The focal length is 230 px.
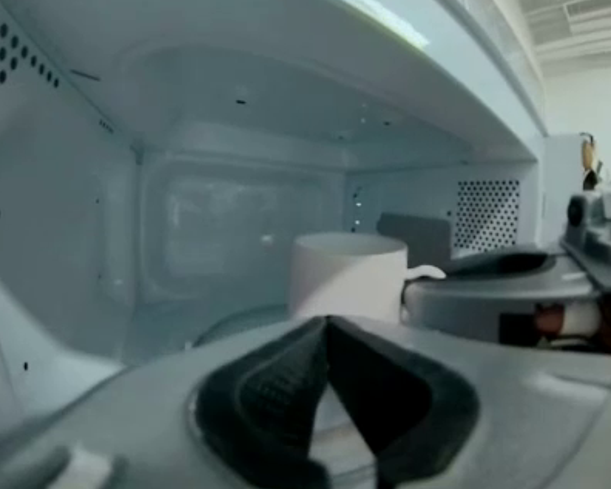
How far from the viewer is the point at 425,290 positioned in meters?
0.127

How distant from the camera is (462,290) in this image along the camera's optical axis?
11.3cm

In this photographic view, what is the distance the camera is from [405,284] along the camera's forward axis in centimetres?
14.4

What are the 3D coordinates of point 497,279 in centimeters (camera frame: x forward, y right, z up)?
(10.9, 10.6, -2.4)

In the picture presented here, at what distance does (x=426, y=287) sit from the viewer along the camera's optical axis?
12.8cm

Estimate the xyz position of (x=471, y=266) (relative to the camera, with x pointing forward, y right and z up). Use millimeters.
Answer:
(146, 117, -19)

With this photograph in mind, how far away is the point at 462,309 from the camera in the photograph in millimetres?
111

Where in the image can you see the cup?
(346, 269)

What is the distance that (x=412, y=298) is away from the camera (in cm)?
13.2

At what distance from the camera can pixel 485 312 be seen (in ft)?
0.337

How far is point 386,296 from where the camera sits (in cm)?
13.6
